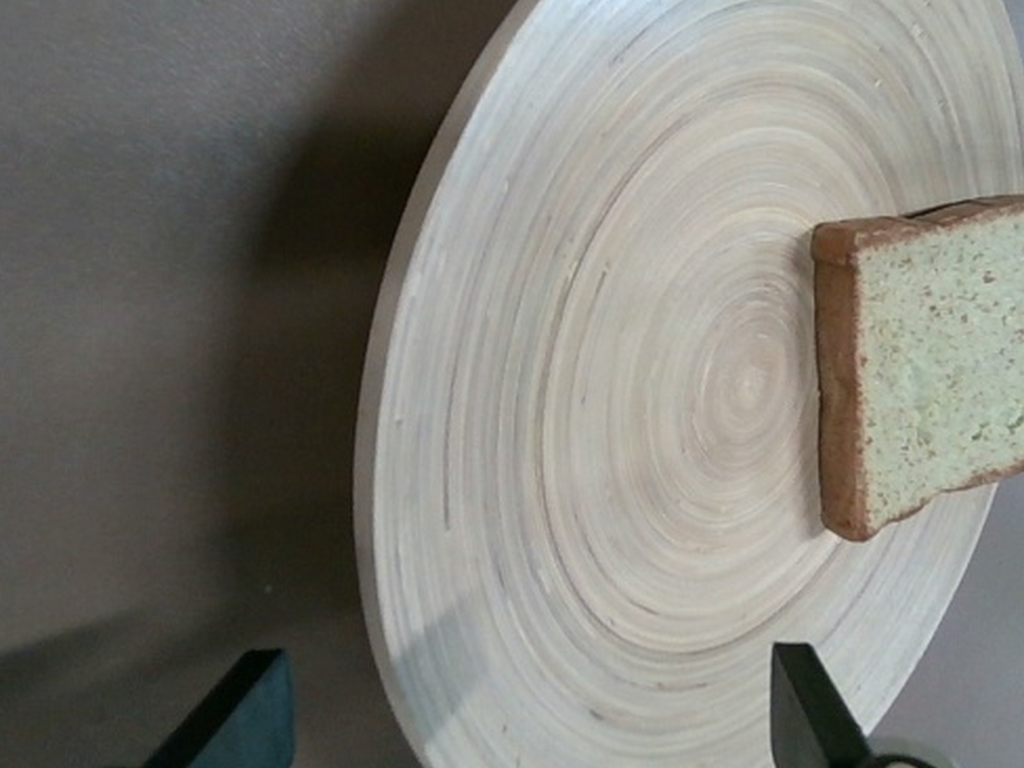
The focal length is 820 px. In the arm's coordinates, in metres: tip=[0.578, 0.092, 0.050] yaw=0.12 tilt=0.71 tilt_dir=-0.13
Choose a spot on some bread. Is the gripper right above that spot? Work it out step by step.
Bread: pixel (968, 315)
Spot straight below the gripper: (464, 609)
Error right in the image ≈ 0.207 m
Error up in the image ≈ 0.039 m
Image right, in the arm's axes = (cos(yaw), sin(yaw)) = (cos(0.12), sin(0.12)) = (0.993, 0.120)
Image up, in the arm's axes = (-sin(yaw), cos(yaw)) = (-0.120, 0.993)
Move = error right · image right + error up · image up = 0.207 · (0.993, 0.120) + 0.039 · (-0.120, 0.993) = (0.201, 0.064) m
Target = tip + move = (0.578, 0.092) + (0.201, 0.064) = (0.779, 0.156) m
Distance to move = √(0.201² + 0.064²) = 0.211 m
Lined up (within 0.02 m)? 0.211 ≥ 0.02, so no
